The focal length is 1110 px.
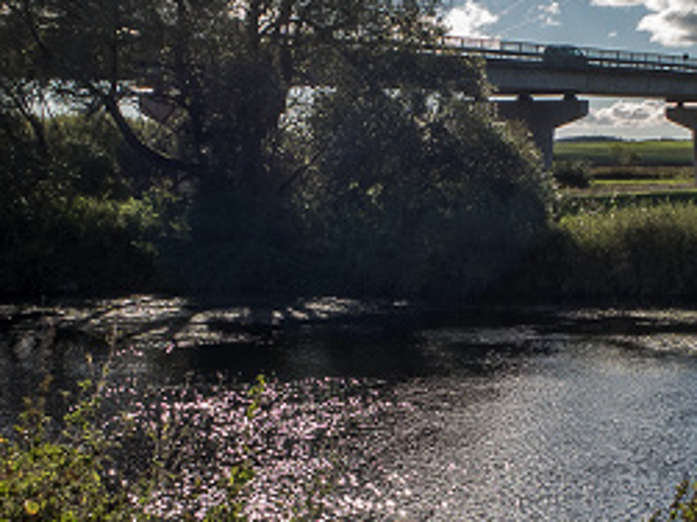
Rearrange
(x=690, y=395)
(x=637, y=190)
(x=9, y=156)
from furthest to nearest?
(x=637, y=190), (x=9, y=156), (x=690, y=395)

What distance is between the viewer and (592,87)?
194 feet

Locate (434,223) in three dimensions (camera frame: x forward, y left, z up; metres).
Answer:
(32.09, -2.49, 1.06)

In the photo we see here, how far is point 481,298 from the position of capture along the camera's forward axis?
31.7 meters

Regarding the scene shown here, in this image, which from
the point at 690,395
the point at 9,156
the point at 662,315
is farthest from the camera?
the point at 9,156

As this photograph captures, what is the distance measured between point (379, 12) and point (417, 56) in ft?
5.71

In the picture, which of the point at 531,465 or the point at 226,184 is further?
the point at 226,184

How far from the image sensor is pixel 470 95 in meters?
34.5

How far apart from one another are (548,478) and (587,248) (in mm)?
20061

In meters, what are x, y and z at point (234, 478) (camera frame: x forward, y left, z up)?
(5.43, 0.56, -1.07)

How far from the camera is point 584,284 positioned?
31922mm

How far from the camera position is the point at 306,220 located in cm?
3364

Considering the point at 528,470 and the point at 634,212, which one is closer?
the point at 528,470

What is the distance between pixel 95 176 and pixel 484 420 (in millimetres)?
20388

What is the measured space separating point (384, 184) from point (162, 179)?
6883 millimetres

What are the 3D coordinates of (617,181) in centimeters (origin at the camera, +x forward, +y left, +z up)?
(7323, -1777, 518)

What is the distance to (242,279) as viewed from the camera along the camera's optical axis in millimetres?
33080

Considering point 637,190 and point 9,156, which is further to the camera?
point 637,190

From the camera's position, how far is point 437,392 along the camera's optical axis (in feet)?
60.5

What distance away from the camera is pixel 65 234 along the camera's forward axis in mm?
34602

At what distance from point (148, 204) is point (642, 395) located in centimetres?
2083

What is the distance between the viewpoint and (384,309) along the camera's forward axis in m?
30.2

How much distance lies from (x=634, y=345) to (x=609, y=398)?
19.2ft
